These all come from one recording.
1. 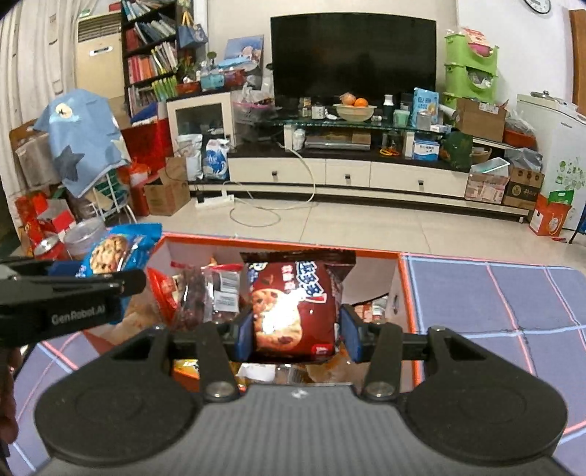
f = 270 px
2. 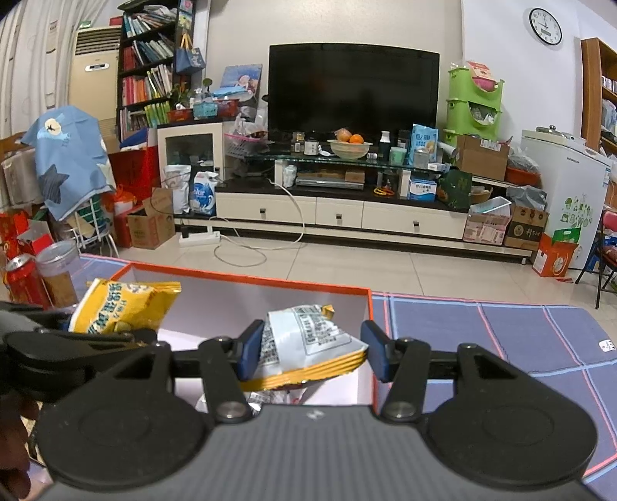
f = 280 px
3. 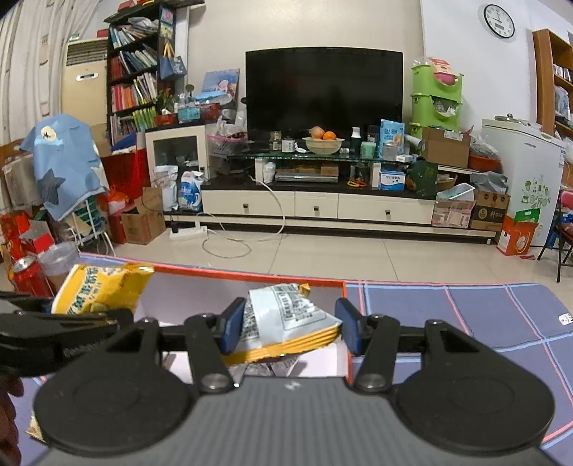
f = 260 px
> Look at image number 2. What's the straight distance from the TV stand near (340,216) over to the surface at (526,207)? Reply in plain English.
About 41.6 inches, straight-line.
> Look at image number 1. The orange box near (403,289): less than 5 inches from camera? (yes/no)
No.
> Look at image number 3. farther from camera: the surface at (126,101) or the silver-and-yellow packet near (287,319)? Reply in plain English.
The surface at (126,101), I'd say.
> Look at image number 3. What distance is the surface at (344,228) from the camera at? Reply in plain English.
Depth: 60.1 inches.
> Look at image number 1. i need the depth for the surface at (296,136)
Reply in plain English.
Approximately 55.3 inches.
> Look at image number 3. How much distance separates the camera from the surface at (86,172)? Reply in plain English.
Looks like 41.0 inches.
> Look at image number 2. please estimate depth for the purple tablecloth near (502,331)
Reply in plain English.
Looks like 14.0 inches.
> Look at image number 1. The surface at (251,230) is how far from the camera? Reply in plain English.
That's 51.1 inches.
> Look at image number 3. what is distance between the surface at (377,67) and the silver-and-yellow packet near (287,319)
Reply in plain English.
About 67.2 inches apart.
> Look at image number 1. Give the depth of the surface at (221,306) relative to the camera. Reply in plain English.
Maybe 9.5 inches.
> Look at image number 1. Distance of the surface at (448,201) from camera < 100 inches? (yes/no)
Yes.
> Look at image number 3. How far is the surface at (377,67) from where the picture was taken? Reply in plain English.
It's about 52.6 inches away.
